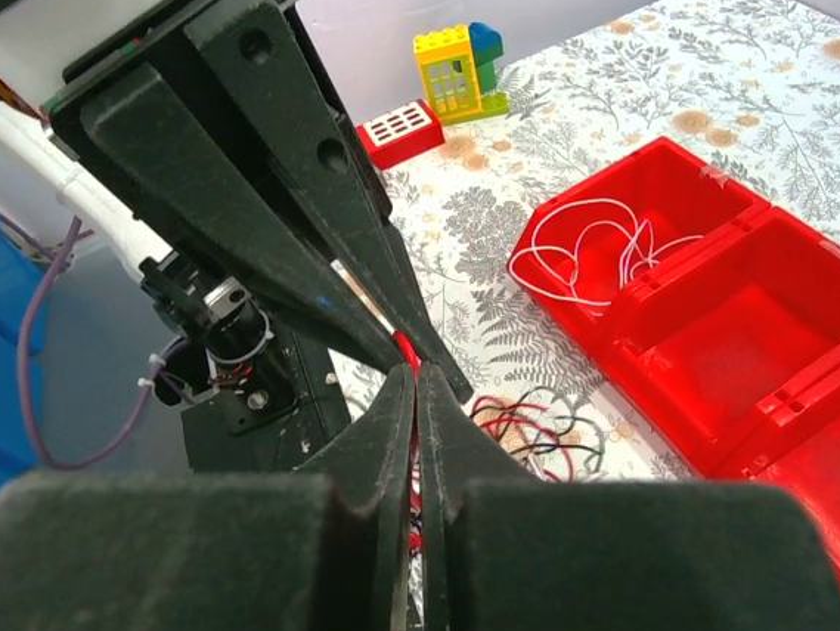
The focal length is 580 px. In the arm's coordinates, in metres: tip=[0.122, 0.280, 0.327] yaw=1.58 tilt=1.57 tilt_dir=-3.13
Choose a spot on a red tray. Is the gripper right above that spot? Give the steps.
Red tray: at (749, 342)
Going straight down, the gripper lands at: (529, 627)
Offset right in the picture ≈ 0.200 m
Offset up in the picture ≈ 0.195 m
Picture right, in the arm's axes = (cos(yaw), sin(yaw)) = (cos(1.58), sin(1.58)) = (-0.009, 1.000)
Picture up, in the arm's axes = (-sin(yaw), cos(yaw)) = (-1.000, -0.009)
Move = offset right × picture right + offset up × picture up = 0.200 × (-0.009, 1.000) + 0.195 × (-1.000, -0.009) = (-0.197, 0.198) m
Target = tip + move = (0.122, 0.280) + (-0.197, 0.198) = (-0.075, 0.478) m
Distance to move = √((-0.197)² + 0.198²) = 0.279 m
Lined up (within 0.02 m)? 0.279 ≥ 0.02, so no
